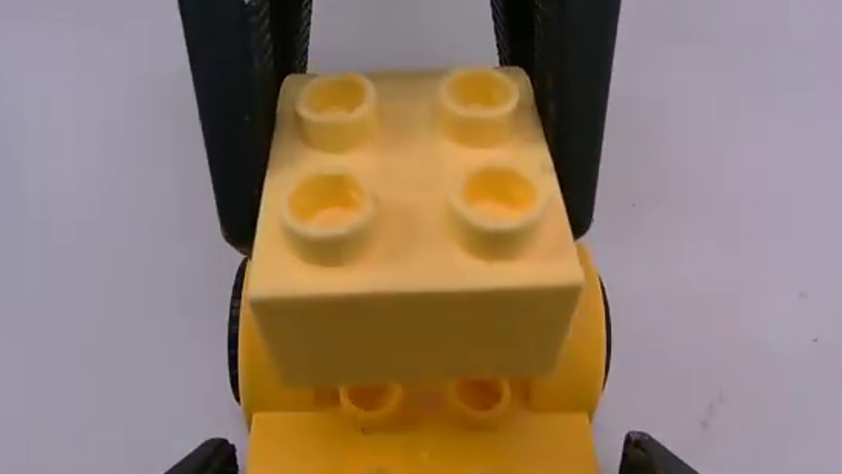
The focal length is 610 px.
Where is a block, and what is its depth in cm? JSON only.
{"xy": [414, 257], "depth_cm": 6.0}
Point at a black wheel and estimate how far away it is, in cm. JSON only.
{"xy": [233, 357], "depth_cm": 9.5}
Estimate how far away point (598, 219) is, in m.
0.148
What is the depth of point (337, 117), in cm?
6.7
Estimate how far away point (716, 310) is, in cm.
13.2
